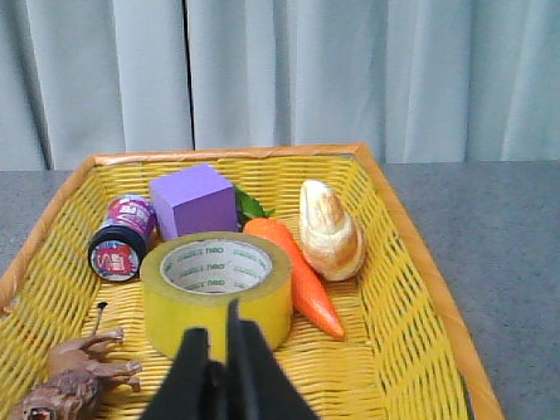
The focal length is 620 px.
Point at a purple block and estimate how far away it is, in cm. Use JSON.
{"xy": [194, 198], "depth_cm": 53.0}
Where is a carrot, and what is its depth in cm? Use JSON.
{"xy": [311, 299], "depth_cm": 45.4}
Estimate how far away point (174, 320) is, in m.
0.413
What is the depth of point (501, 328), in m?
0.462
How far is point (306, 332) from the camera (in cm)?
45.3
